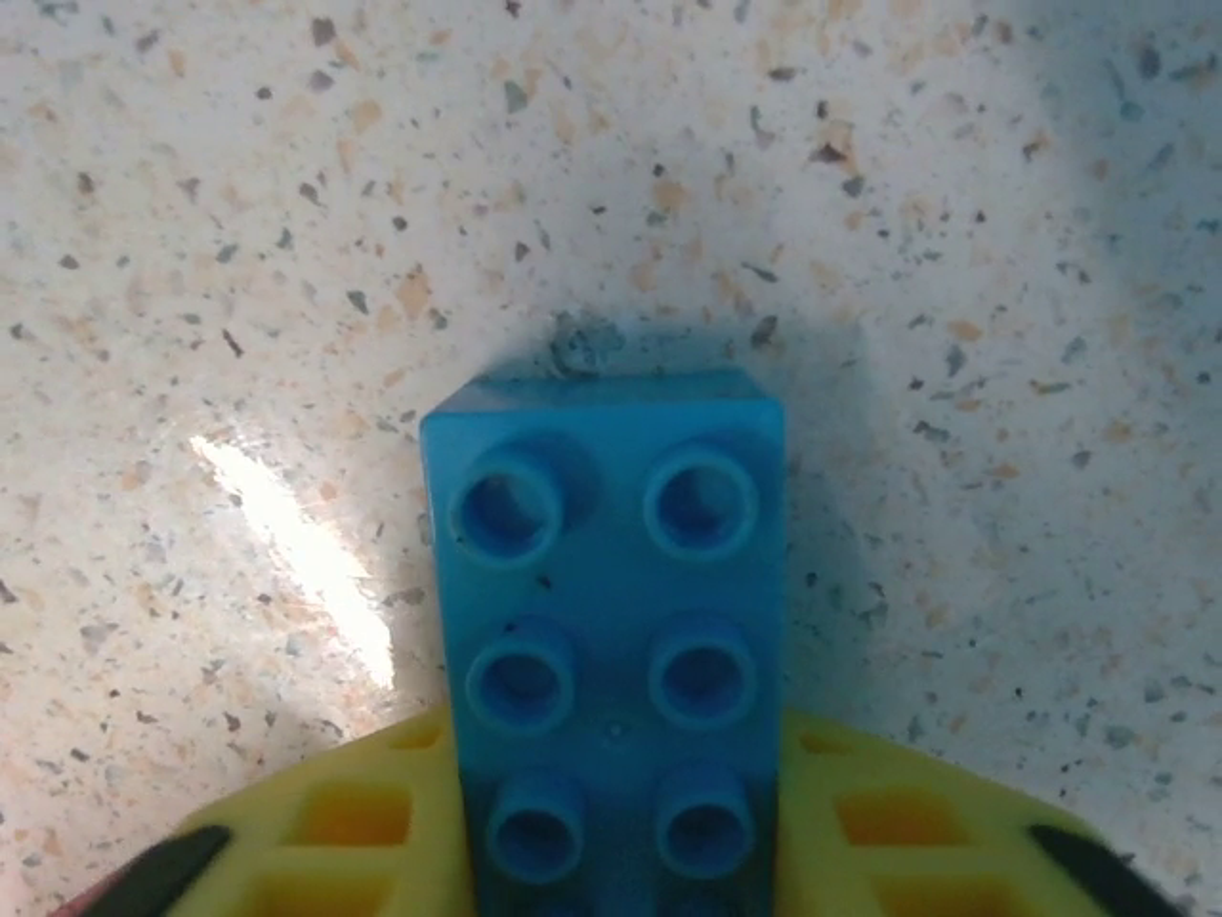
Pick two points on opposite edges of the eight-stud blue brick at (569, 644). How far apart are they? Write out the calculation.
Actual span ≈ 2.9 cm
Edge pixels: (445, 644), (778, 644)
Apparent span = 778 − 445 = 333 px
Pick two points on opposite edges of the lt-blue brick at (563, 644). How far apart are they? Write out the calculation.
Actual span ≈ 2.9 cm
Edge pixels: (445, 644), (778, 644)
Apparent span = 778 − 445 = 333 px
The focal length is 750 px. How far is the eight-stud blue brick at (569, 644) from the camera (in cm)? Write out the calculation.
Distance = focal length × actual span / apparent span = 750 × 2.9 / 333 = 6.5 cm
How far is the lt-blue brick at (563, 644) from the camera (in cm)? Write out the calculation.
Distance = focal length × actual span / apparent span = 750 × 2.9 / 333 = 6.5 cm
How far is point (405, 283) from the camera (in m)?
0.08
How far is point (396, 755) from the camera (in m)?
0.08
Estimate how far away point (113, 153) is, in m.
0.08
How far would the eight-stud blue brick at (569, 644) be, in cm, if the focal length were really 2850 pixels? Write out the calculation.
Distance = focal length × actual span / apparent span = 2850 × 2.9 / 333 = 24.8 cm
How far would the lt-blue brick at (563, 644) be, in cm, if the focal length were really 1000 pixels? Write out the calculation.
Distance = focal length × actual span / apparent span = 1000 × 2.9 / 333 = 8.7 cm
